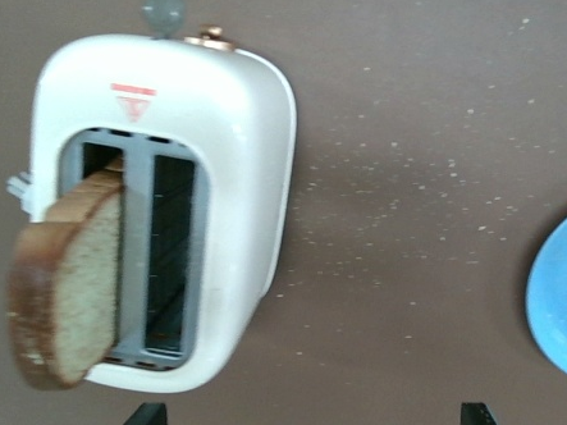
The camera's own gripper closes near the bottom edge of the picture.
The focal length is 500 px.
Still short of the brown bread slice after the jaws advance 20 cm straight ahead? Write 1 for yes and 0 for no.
0
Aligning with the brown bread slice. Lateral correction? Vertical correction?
Left: 12.8 cm / up: 1.9 cm.
